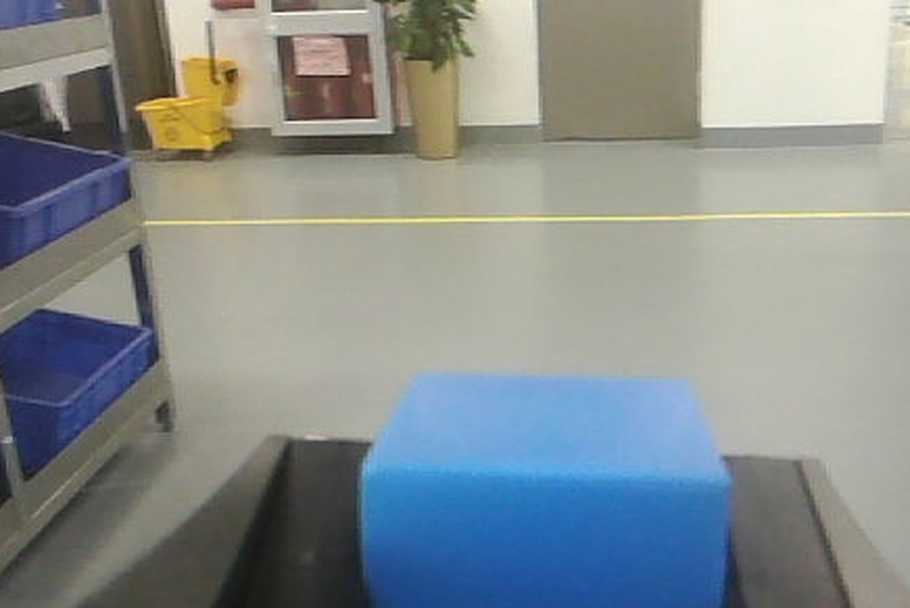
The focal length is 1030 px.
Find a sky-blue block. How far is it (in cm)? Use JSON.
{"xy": [545, 512], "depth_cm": 8.8}
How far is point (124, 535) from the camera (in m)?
2.057
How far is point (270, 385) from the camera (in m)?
2.726
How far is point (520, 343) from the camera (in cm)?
292.2
